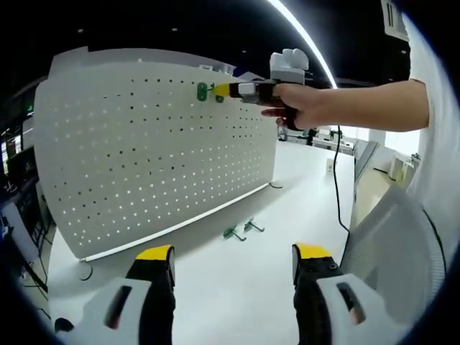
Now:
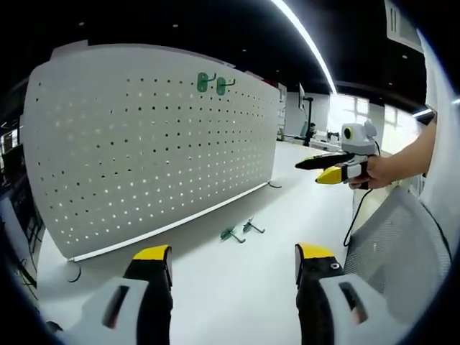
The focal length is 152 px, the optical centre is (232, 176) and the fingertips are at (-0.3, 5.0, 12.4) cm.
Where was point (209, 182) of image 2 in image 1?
[212, 184]
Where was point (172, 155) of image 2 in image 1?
[176, 161]
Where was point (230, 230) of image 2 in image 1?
[232, 229]
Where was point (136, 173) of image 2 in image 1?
[144, 178]
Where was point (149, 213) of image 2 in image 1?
[156, 215]
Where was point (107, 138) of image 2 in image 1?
[115, 147]
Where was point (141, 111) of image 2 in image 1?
[145, 122]
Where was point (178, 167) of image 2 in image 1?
[182, 171]
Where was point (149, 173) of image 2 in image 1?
[155, 178]
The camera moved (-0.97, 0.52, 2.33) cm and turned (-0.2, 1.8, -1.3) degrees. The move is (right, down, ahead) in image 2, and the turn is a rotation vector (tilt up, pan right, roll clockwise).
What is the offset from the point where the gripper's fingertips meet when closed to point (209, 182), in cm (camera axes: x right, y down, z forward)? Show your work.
Match in image 1: (212, 184)
Lens distortion: small
Corrected for the turn = (212, 184) rotated by (0.2, -1.8, 1.3) degrees = (207, 183)
Parallax in x = 207 - 209 = -2 px, too small to triangulate
Depth by eye ≈ 37.0 cm
Right of the camera = (x - centre x) * depth / focal length = (209 - 232) * 37.0 / 152 = -5.6 cm
Down from the camera = (y - centre y) * depth / focal length = (182 - 176) * 37.0 / 152 = 1.5 cm
From the fingertips = (right, down, depth) - fingertips = (-5.6, 1.5, 37.0) - (-0.3, 5.0, 12.4) = (-5.3, -3.5, 24.6) cm
Would closing now pinch that exact spot? no
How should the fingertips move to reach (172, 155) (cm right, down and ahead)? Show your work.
Match in image 1: (176, 161)
Lens distortion: small
Corrected for the turn = (176, 161) rotated by (0.2, -1.8, 1.3) degrees = (171, 159)
Parallax in y = 159 - 155 = 4 px, too small to triangulate
Depth by eye ≈ 27.8 cm
Right of the camera ≈ -11.6 cm
Down from the camera ≈ -4.0 cm
From the fingertips = (right, down, depth) - fingertips = (-11.6, -4.0, 27.8) - (-0.3, 5.0, 12.4) = (-11.3, -9.0, 15.4) cm
Would closing now pinch that exact spot? no
